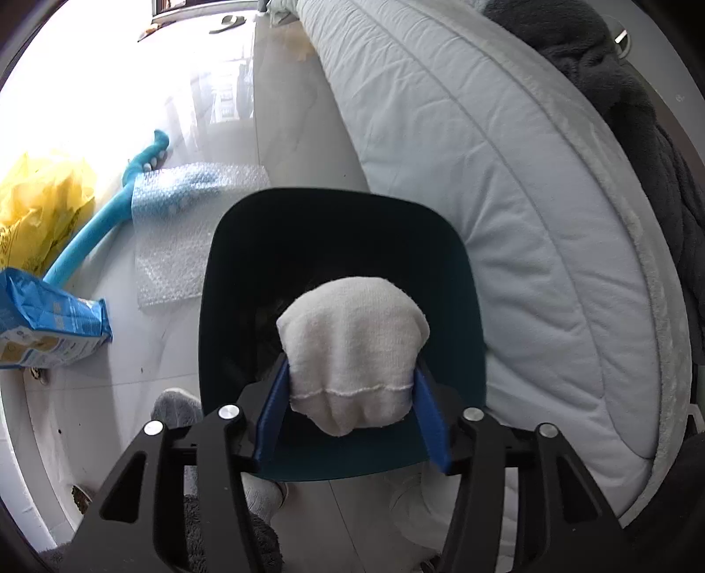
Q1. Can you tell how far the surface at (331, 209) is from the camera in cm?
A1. About 22.3 cm.

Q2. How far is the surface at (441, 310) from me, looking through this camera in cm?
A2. About 26.6 cm.

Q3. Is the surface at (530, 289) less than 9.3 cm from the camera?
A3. No.

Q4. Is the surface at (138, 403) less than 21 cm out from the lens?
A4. No.

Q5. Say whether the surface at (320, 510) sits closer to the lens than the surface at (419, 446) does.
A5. No.

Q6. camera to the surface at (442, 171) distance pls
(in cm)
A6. About 22.3 cm.

